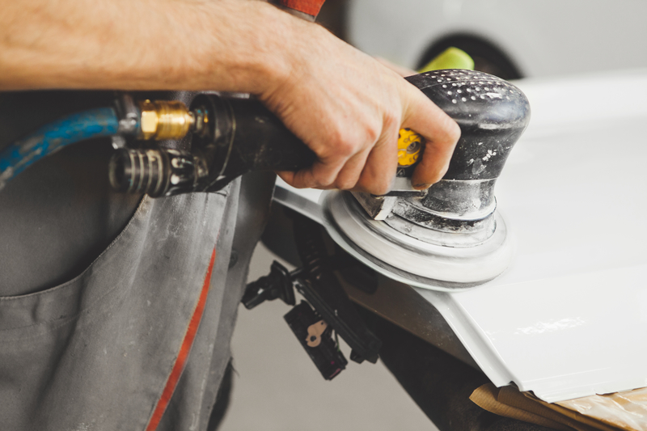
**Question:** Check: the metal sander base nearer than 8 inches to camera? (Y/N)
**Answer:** N

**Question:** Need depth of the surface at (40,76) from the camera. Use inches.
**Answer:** Close to 12.5 inches.

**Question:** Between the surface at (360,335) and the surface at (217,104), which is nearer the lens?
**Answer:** It's the surface at (217,104).

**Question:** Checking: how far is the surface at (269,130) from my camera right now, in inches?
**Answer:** Looks like 15.4 inches.

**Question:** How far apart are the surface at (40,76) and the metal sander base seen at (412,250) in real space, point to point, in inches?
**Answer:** It's about 12.8 inches.

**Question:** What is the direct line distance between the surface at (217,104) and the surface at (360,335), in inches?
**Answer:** Looks like 11.5 inches.

